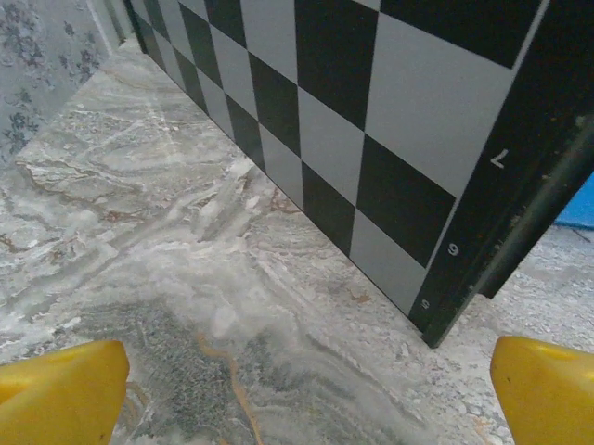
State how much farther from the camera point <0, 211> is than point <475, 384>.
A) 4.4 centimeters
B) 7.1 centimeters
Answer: B) 7.1 centimeters
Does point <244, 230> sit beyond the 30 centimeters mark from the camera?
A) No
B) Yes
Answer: A) No
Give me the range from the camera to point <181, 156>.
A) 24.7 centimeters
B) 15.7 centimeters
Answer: A) 24.7 centimeters
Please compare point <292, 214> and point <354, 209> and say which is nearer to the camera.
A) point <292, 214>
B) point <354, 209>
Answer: B) point <354, 209>
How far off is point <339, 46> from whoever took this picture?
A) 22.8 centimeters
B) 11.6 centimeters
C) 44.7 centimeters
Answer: B) 11.6 centimeters
